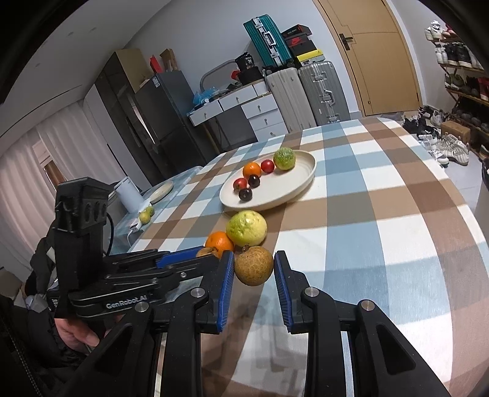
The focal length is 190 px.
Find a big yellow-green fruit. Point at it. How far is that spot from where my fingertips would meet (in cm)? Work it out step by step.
Where the fingertips would meet: at (254, 263), depth ~ 12.9 cm
Big yellow-green fruit: at (247, 228), depth ~ 22.9 cm
Ahead = object depth - fingertip depth = 22.9 - 12.9 = 10.0 cm
Right of the fingertips ~ -0.9 cm
Down from the fingertips ~ -1.6 cm
Total distance = sqrt(ahead**2 + right**2 + down**2) = sqrt(10.0**2 + (-0.9)**2 + (-1.6)**2) = 10.2 cm
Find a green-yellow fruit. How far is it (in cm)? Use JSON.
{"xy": [284, 157], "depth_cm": 35.5}
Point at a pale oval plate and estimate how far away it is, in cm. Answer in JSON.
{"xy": [279, 186], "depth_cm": 34.5}
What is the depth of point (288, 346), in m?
0.132
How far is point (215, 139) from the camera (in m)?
2.221
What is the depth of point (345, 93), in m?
1.645
